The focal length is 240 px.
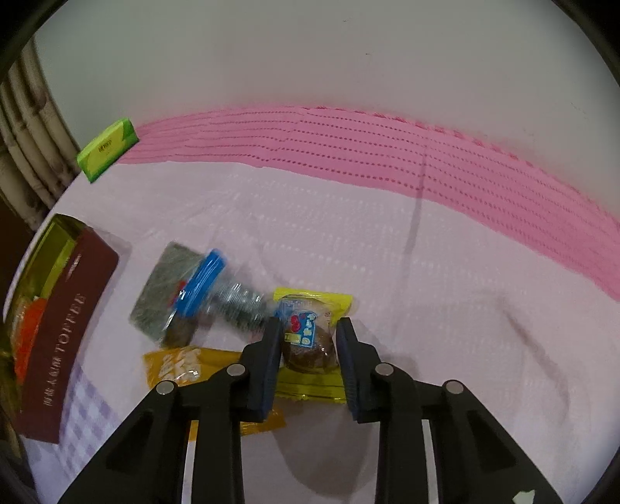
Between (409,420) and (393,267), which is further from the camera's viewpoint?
(393,267)

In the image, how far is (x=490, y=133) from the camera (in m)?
0.195

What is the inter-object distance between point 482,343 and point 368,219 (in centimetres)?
11.3

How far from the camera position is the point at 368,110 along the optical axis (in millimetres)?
250

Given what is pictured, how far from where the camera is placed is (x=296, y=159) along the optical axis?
21.2cm

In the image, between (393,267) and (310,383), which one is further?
(393,267)

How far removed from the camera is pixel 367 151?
0.689ft

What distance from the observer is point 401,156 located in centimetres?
20.1

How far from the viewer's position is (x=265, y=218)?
17.6 cm

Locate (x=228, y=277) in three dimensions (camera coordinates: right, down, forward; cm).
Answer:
(-5.3, 1.0, 15.2)

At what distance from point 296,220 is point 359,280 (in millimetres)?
65

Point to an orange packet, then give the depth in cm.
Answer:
(182, 366), 10.2 cm

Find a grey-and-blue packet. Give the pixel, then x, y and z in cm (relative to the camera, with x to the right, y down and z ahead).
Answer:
(182, 295), at (-6.9, 1.8, 11.8)

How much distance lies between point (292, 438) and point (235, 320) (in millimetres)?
69

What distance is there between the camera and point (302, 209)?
6.97 inches

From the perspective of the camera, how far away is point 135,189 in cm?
23.8

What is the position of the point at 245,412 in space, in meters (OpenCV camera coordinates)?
(-0.020, 0.047, 0.063)

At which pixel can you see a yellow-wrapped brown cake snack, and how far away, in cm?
[310,341], 9.5 cm

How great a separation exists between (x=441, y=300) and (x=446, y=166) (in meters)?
0.140

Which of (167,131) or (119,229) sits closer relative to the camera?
(119,229)
